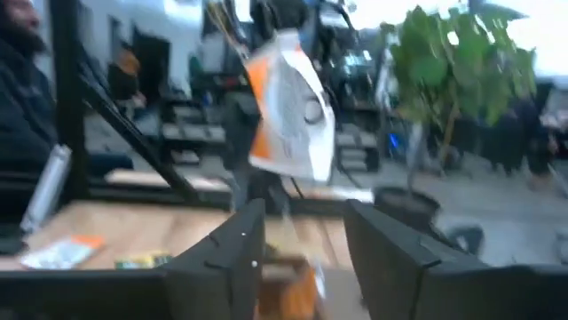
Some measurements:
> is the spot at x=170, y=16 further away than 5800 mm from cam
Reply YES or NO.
NO.
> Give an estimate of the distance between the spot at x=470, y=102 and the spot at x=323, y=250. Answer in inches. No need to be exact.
It's about 13 in.
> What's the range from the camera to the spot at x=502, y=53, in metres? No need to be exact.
It's roughly 0.41 m from the lens.
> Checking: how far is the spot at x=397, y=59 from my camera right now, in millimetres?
Maybe 462 mm.
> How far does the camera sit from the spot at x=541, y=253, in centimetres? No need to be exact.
It's 239 cm away.
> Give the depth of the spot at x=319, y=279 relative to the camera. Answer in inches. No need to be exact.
Maybe 13 in.
